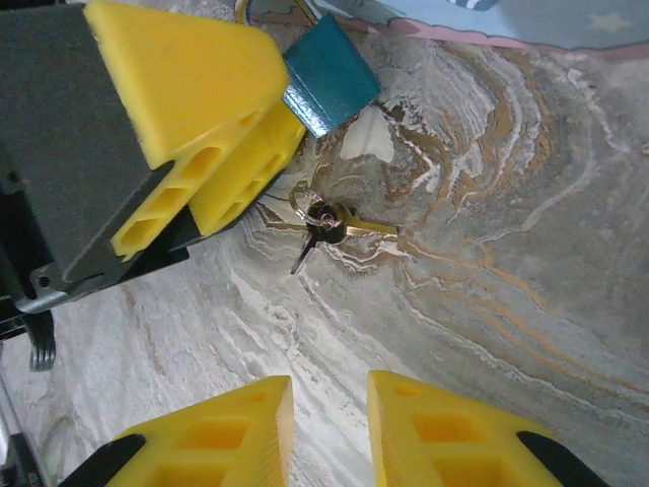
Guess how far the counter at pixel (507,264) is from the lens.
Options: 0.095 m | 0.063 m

0.095 m

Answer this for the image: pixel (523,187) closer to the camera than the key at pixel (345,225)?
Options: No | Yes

Yes

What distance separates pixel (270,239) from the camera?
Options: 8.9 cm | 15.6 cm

15.6 cm

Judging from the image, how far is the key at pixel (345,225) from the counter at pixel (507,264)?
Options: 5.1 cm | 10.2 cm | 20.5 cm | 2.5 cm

5.1 cm

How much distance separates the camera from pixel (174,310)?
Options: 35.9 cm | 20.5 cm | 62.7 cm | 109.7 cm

20.5 cm

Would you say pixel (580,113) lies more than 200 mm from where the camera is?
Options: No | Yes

No

